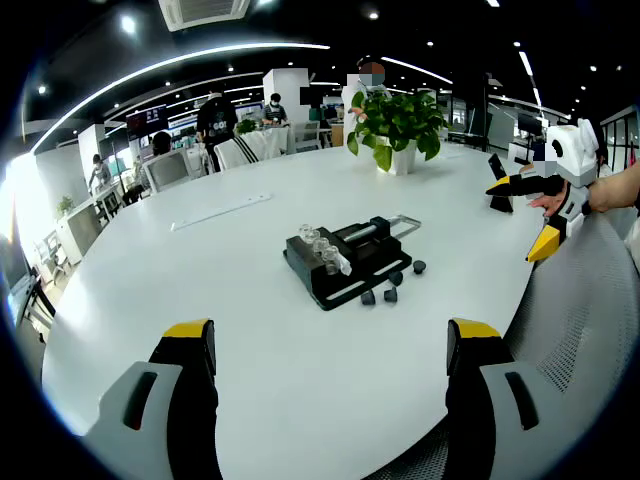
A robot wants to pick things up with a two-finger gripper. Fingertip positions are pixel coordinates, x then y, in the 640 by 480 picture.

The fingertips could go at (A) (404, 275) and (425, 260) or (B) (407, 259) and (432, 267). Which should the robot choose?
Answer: A

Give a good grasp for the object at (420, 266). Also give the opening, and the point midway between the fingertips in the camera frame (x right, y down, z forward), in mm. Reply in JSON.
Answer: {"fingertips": [[405, 266], [431, 272]], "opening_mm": 41, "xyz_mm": [132, 53, 282]}

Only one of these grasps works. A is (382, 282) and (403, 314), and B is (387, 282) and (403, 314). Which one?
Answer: A

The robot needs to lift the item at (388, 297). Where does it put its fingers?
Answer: [[377, 288], [406, 306]]

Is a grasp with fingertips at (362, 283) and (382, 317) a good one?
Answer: No

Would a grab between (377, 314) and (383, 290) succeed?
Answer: No

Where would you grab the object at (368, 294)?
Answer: [[364, 314], [371, 287]]

